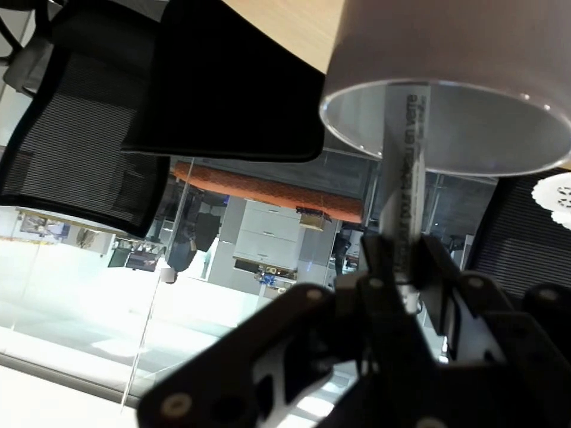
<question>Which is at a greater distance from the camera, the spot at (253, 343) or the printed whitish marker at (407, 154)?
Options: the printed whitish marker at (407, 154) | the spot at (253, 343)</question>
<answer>the printed whitish marker at (407, 154)</answer>
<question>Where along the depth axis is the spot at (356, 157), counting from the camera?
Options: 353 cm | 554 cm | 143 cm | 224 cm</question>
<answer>353 cm</answer>
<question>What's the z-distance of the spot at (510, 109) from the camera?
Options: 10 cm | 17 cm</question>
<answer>17 cm</answer>
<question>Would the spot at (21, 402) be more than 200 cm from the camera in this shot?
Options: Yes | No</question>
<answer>Yes</answer>
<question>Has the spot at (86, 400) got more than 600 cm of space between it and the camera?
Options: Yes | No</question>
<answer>No</answer>
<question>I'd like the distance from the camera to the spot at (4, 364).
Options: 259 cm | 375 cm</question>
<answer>375 cm</answer>
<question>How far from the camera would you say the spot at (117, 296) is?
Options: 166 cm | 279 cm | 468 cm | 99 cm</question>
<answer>468 cm</answer>
